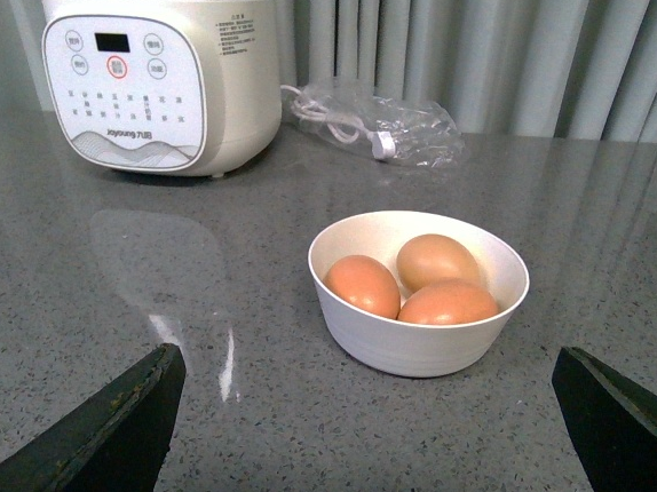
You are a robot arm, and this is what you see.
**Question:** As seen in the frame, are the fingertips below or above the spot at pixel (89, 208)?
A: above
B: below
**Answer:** B

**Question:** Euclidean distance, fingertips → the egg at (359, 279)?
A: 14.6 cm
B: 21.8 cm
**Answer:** A

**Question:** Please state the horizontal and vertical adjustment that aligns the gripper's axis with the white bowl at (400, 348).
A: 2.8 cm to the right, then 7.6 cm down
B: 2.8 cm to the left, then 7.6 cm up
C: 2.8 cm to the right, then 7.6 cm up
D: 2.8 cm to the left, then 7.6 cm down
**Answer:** A

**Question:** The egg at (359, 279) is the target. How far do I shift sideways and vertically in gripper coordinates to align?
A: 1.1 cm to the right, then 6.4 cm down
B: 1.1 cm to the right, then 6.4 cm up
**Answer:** A

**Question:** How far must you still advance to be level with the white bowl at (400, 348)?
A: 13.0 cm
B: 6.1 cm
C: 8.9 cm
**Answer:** C

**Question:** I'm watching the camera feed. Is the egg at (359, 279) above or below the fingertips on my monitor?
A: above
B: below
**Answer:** A

